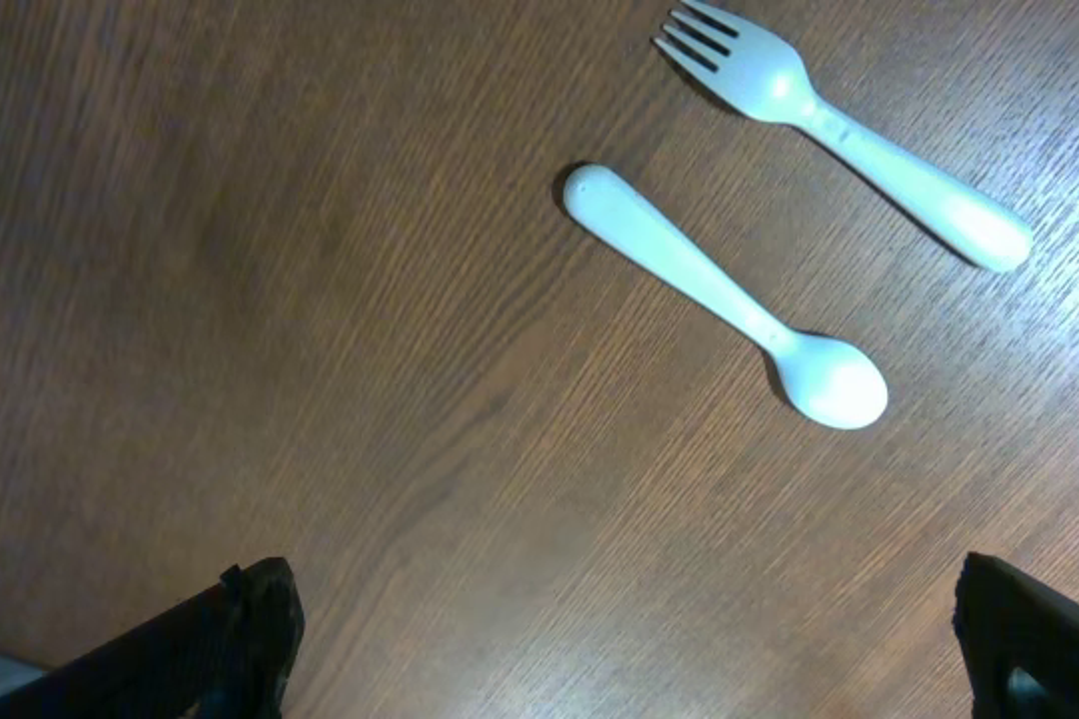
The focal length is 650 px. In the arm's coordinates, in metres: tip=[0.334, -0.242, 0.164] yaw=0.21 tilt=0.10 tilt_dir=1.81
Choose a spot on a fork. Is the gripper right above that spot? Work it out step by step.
Fork: at (748, 66)
Going straight down, the gripper lands at: (615, 303)
Gap right in the image ~ 0.045 m
Gap up in the image ~ 0.086 m
Image right, in the arm's axes = (cos(yaw), sin(yaw)) = (cos(0.21), sin(0.21)) = (0.978, 0.208)
Image up, in the arm's axes = (-sin(yaw), cos(yaw)) = (-0.208, 0.978)
Move = gap right * image right + gap up * image up = 0.045 * (0.978, 0.208) + 0.086 * (-0.208, 0.978) = (0.026, 0.093) m
Target = tip + move = (0.334, -0.242) + (0.026, 0.093) = (0.360, -0.149) m
Length of the move = sqrt(0.026**2 + 0.093**2) = 0.097 m
Lined up (within 0.02 m)? 0.097 >= 0.02, so no
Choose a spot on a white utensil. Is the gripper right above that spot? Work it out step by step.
White utensil: at (832, 380)
Going straight down, the gripper lands at: (615, 303)
Gap right in the image ~ 0.087 m
Gap up in the image ~ -0.030 m
Image right, in the arm's axes = (cos(yaw), sin(yaw)) = (cos(0.21), sin(0.21)) = (0.978, 0.208)
Image up, in the arm's axes = (-sin(yaw), cos(yaw)) = (-0.208, 0.978)
Move = gap right * image right + gap up * image up = 0.087 * (0.978, 0.208) + (-0.030) * (-0.208, 0.978) = (0.091, -0.011) m
Target = tip + move = (0.334, -0.242) + (0.091, -0.011) = (0.425, -0.253) m
Length of the move = sqrt(0.091**2 + (-0.011)**2) = 0.092 m
Lined up (within 0.02 m)? 0.092 >= 0.02, so no
